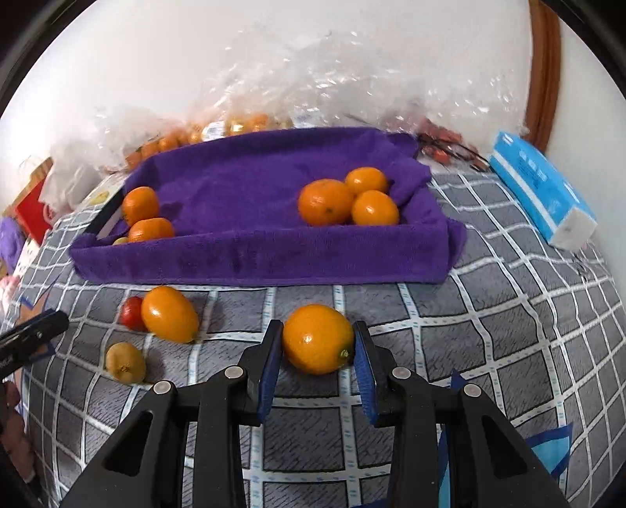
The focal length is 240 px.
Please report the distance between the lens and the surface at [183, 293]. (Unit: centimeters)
~15.0 centimeters
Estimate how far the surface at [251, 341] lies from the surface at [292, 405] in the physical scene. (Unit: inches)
~1.7 inches
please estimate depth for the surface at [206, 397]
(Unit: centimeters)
~6.1 centimeters
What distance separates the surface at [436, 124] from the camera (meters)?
~0.310 meters
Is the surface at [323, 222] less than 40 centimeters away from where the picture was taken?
Yes
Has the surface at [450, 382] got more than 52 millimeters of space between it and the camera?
Yes
